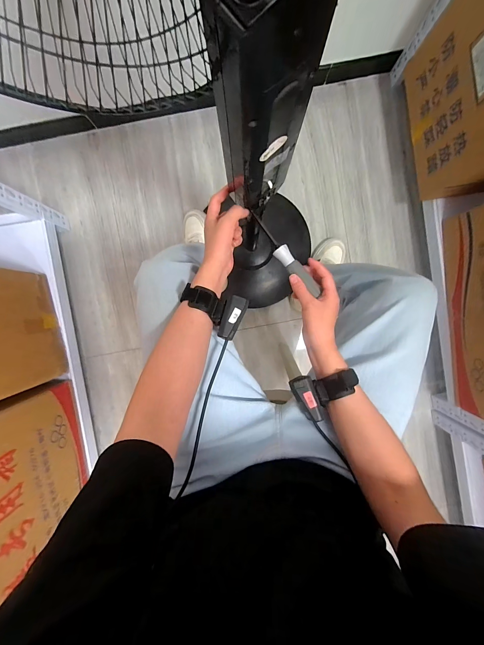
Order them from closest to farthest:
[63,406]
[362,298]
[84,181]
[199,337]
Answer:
[199,337]
[362,298]
[63,406]
[84,181]

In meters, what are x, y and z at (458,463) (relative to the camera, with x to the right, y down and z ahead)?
(0.697, 0.454, 0.868)

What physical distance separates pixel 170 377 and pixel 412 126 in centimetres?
101.6

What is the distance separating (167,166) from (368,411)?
995 millimetres

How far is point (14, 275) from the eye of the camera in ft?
2.238

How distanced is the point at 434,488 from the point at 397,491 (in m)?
0.876

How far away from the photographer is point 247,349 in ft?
3.270

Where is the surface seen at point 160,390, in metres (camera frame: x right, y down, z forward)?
(-0.101, 0.084, 0.333)

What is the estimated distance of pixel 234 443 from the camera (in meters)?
0.421

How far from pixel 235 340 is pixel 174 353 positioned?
0.650m

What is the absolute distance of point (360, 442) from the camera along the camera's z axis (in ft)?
1.230

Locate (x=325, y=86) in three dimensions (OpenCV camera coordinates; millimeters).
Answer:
(307, -865, 990)

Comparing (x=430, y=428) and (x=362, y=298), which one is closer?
(x=362, y=298)

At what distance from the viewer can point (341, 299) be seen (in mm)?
614

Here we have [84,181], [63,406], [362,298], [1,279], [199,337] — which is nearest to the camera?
[199,337]

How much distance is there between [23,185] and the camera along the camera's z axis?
3.101 ft

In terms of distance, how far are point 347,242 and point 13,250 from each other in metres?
1.091

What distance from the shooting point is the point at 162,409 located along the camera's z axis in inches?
12.83

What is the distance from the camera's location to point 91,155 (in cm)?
95.3

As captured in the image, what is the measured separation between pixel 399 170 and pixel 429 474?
43.17 inches

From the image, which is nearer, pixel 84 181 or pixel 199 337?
pixel 199 337

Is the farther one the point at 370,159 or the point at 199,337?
the point at 370,159

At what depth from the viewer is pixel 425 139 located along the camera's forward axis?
780 millimetres
